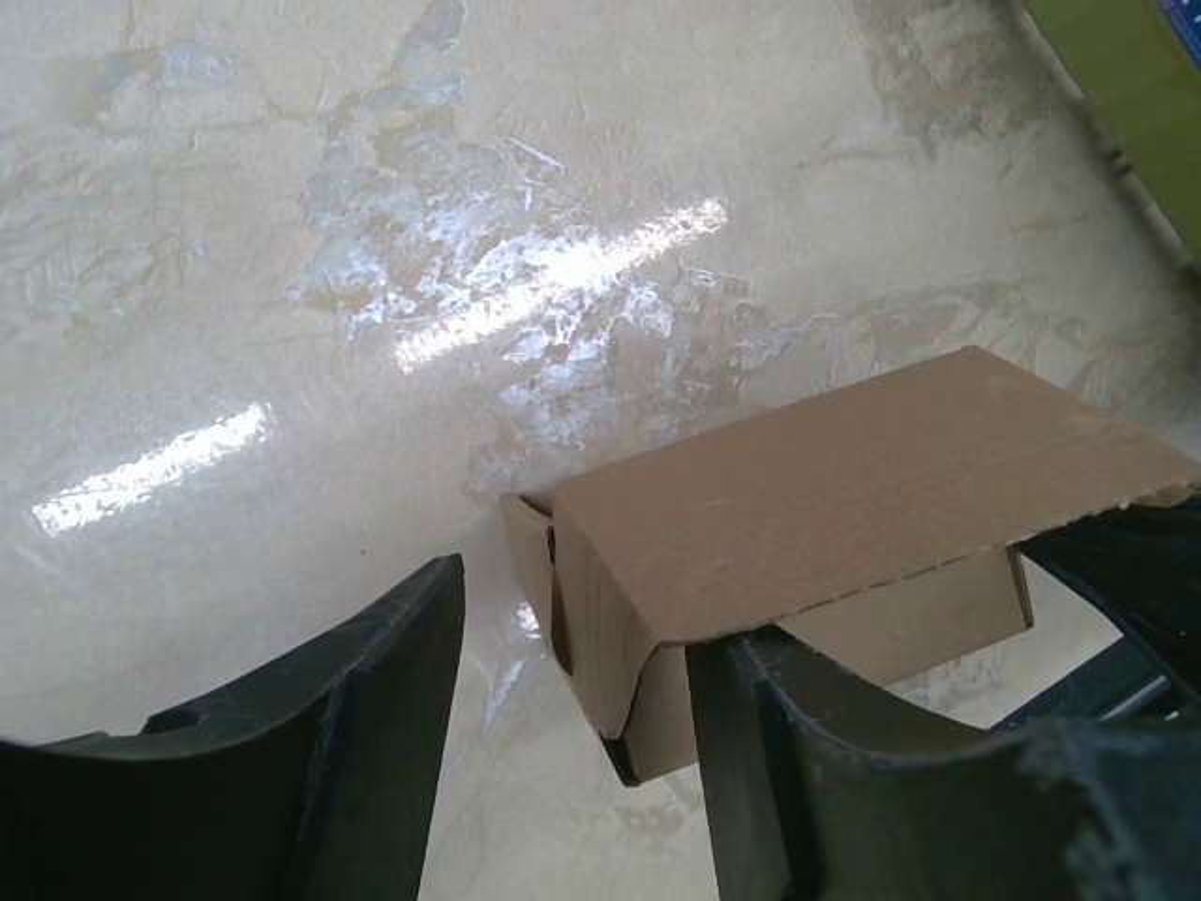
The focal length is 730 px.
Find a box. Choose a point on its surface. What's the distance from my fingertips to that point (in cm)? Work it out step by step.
Where the fingertips would meet: at (571, 577), depth ≈ 14.8 cm
Box: at (856, 517), depth ≈ 13.2 cm
Ahead = object depth − fingertip depth = 13.2 − 14.8 = -1.6 cm
Right of the fingertips ≈ 5.2 cm
Down from the fingertips ≈ -1.3 cm
Total distance = √(ahead² + right² + down²) = √((-1.6)² + 5.2² + (-1.3)²) = 5.6 cm
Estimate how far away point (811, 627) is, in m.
0.166
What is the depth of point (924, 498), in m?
0.134
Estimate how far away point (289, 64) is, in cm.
23.2
